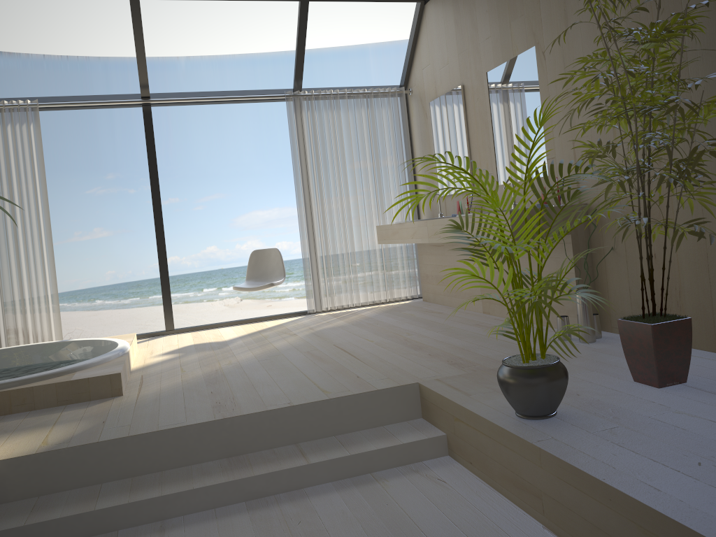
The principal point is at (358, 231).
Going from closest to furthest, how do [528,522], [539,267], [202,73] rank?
[528,522], [539,267], [202,73]

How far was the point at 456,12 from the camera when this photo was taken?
16.6ft

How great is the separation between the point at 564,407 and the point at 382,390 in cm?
87

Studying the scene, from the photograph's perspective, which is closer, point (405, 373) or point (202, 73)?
point (405, 373)

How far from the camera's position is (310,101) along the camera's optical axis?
5855mm

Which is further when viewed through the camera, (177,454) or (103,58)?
(103,58)

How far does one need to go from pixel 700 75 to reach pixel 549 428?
1830 mm

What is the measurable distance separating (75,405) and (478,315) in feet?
9.43

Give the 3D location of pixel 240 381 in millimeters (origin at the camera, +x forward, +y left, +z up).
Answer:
(3383, 640, -820)

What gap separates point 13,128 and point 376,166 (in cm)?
316

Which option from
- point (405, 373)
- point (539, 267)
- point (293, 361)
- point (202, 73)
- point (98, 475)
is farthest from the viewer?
point (202, 73)

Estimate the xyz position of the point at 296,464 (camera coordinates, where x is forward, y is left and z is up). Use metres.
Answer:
(2.53, 0.25, -0.95)

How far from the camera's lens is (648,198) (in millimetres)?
2561

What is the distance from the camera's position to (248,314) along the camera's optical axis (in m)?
15.8

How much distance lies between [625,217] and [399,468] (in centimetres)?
139

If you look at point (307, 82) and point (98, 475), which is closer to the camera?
point (98, 475)

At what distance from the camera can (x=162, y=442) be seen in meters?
2.62

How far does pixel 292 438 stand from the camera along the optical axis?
2.78m

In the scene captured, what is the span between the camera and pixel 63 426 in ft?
9.30

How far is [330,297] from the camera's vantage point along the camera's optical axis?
5.86m

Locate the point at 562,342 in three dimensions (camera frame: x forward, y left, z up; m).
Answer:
(2.20, -0.73, -0.39)

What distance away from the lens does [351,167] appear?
591 centimetres

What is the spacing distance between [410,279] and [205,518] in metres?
3.97
